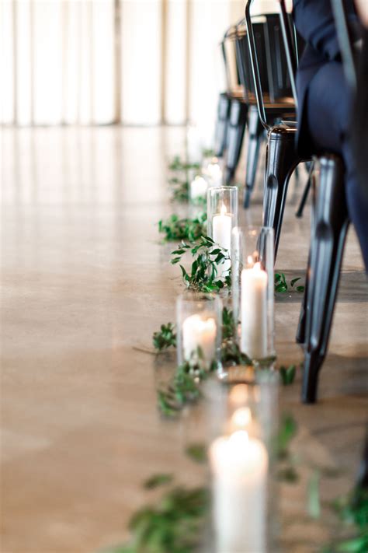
Prompt: Please check if the chair leg located at (323, 267)'s width goes beyond 0.11 m. True or false?
Response: false

Prompt: Across, is the white pillar candle located at (254, 312) bigger than 0.083 m? True or false?
Response: false

Prompt: What's the glass cylinder vase located at (253, 290)'s width?
Response: approx. 0.08 m

Prompt: Give an estimate of the overall length of the glass cylinder vase located at (253, 290).
Response: approx. 0.26 m

Prompt: How far does the camera sit from the white pillar candle located at (254, 312)?
Response: approx. 2.45 m

Prompt: Longest visible extent of the chair leg located at (323, 267)?
Response: approx. 0.46 m

Prompt: I'd like the distance from the camera to the glass cylinder vase located at (253, 290).
Response: approx. 2.44 m

